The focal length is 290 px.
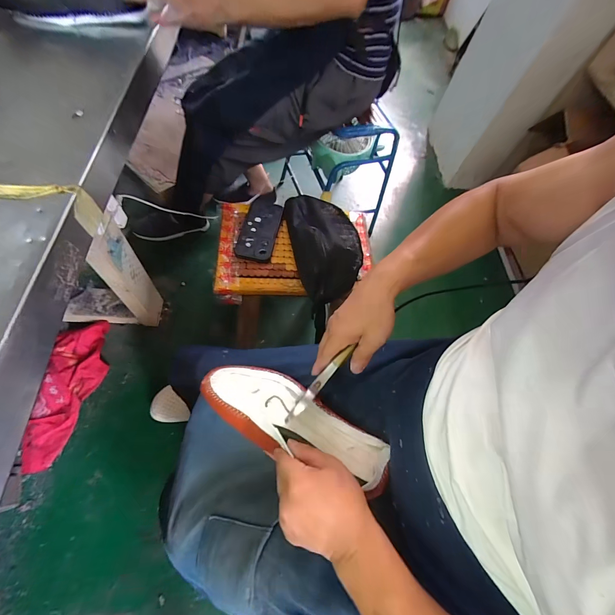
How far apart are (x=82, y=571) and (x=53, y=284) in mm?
818

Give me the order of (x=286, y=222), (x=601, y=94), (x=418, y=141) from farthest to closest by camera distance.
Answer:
1. (x=418, y=141)
2. (x=601, y=94)
3. (x=286, y=222)

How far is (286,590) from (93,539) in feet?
2.313

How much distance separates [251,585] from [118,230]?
0.713 m

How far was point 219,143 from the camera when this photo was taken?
0.826m

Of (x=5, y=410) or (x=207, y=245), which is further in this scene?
(x=207, y=245)

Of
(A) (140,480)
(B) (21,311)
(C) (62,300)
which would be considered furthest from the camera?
(A) (140,480)

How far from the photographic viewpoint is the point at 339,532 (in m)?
0.281

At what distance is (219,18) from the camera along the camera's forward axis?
1.946ft

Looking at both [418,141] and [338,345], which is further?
[418,141]

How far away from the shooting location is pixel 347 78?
0.739 metres

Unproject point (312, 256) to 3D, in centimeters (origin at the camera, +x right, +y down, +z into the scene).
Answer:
(1.0, -10.1, 58.9)

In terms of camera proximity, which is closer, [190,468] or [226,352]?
[190,468]

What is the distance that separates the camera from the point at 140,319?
3.062 feet

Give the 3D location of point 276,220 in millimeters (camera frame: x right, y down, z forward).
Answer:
(-72, -203, 691)

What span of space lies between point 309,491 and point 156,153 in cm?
147.6

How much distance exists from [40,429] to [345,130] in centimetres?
123.1

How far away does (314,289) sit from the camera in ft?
2.025

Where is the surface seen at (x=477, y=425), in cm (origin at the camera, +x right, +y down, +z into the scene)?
(15.7, 10.8, 27.1)

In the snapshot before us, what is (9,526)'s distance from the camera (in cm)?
74.1

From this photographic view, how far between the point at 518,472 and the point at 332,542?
178 mm

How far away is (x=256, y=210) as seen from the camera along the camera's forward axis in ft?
2.254

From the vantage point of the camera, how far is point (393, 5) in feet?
2.320
